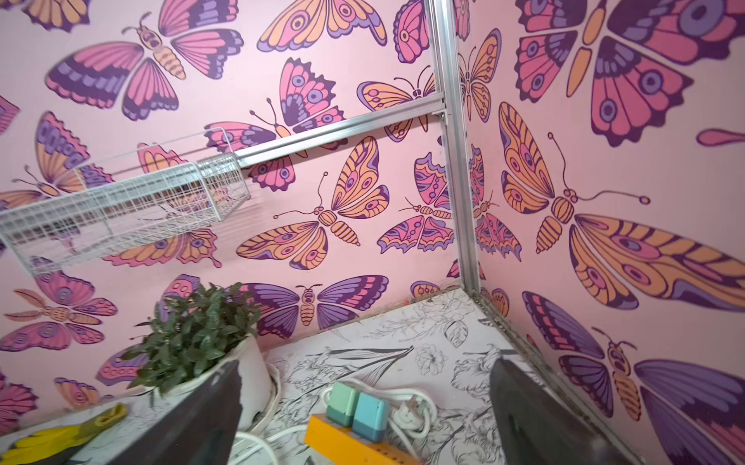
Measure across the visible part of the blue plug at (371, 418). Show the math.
Actual span ≈ 4.6 cm
Edge pixels: (354, 414), (387, 422)
Span in pixels = sqrt((387 - 354)^2 + (422 - 414)^2) = 34 px
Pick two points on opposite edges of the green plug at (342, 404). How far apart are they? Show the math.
Actual span ≈ 4.4 cm
Edge pixels: (328, 400), (355, 408)
Span in pixels = sqrt((355 - 328)^2 + (408 - 400)^2) = 28 px
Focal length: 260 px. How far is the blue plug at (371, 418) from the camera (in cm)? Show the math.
Distance from the camera = focal length * actual span / span in pixels = 260 * 4.6 / 34 = 35.2 cm
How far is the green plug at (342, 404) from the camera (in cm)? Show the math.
Distance from the camera = focal length * actual span / span in pixels = 260 * 4.4 / 28 = 40.9 cm
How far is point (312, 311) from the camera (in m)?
0.65
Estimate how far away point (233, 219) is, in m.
0.56
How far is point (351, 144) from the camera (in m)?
0.55
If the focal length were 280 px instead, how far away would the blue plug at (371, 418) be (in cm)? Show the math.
Distance from the camera = focal length * actual span / span in pixels = 280 * 4.6 / 34 = 37.9 cm
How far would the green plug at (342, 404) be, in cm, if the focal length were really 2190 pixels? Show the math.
Distance from the camera = focal length * actual span / span in pixels = 2190 * 4.4 / 28 = 344.1 cm
